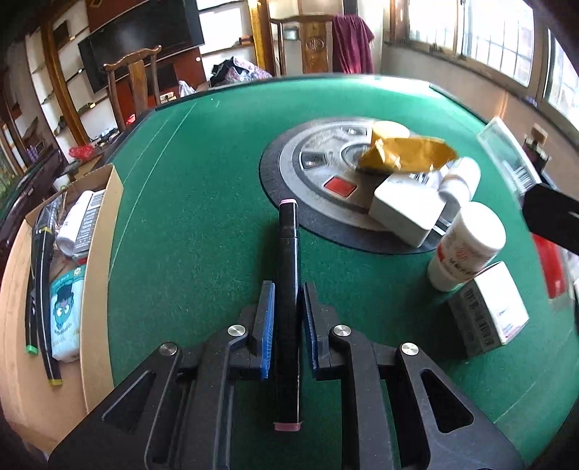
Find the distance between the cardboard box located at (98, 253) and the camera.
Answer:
approx. 0.138 meters
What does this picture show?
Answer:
It shows a robot gripper over a green table with assorted small household items and a cardboard box of things beside it.
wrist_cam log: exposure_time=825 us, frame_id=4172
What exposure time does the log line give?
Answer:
825 us
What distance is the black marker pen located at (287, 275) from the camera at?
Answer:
approx. 0.119 meters
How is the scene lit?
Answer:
Bright daylight, with windows at the upper right.
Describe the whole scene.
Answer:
A black two-fingered gripper reaches over a green table, with a slim dark pen-like object standing out between its fingers. On the right are small boxes, a white container and a shiny gold packet, some of them around a round grey and black panel, while a cardboard box of items sits on the left. Wooden chairs, a dark screen and windows are visible behind the table.
